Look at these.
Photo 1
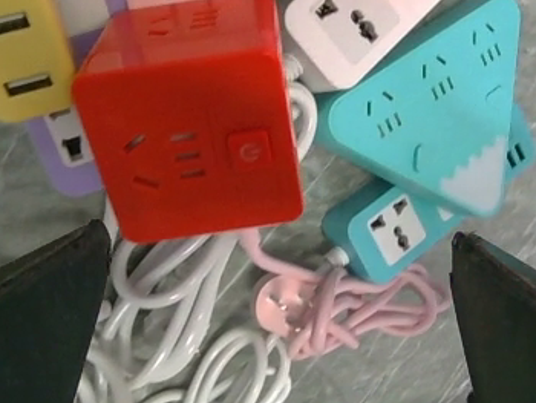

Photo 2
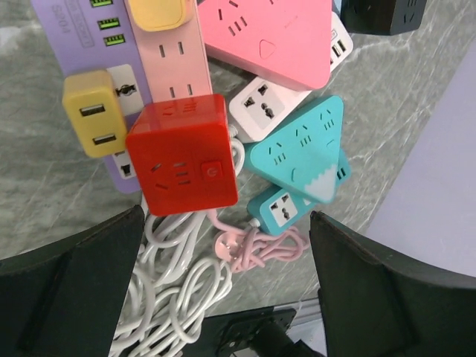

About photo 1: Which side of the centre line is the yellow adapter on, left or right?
left
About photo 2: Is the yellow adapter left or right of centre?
left
